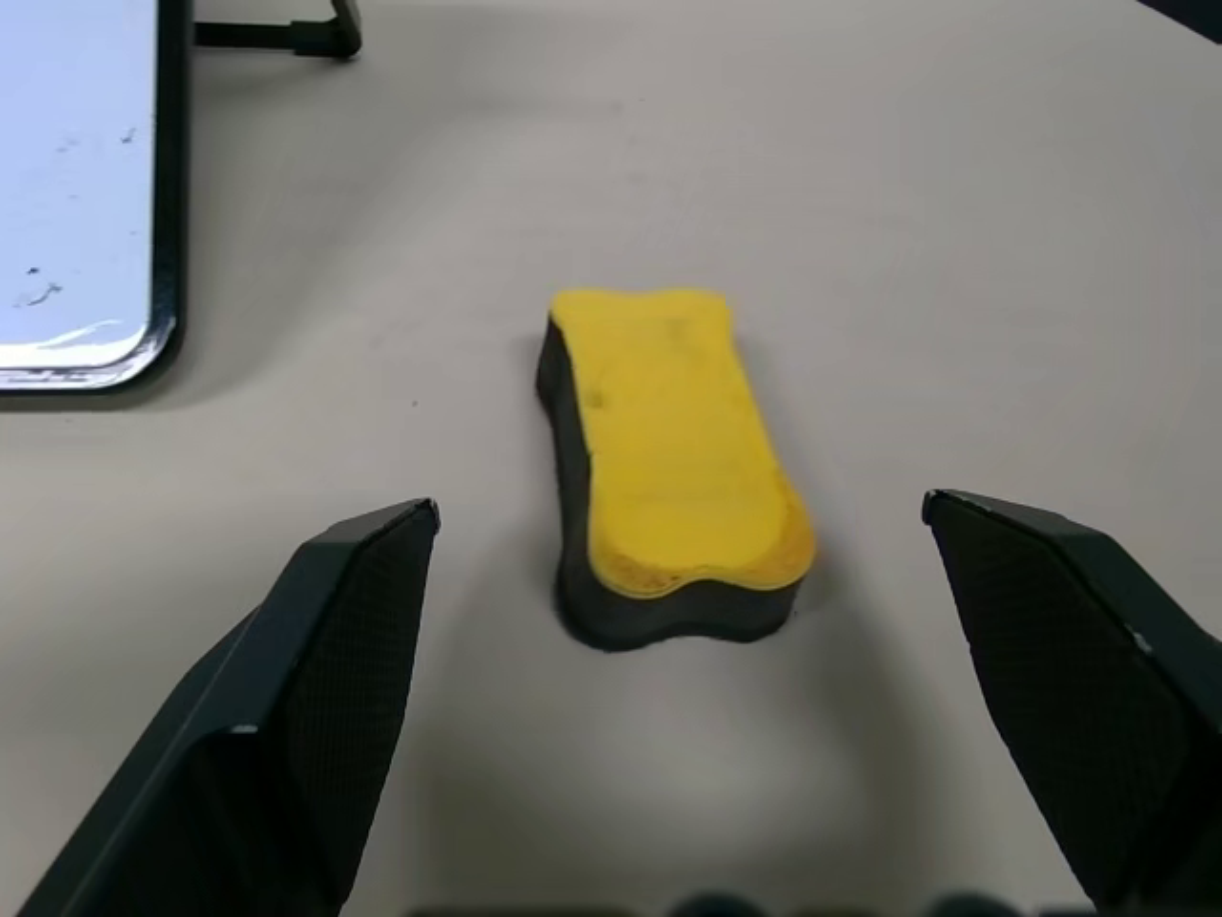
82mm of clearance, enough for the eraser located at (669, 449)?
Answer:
yes
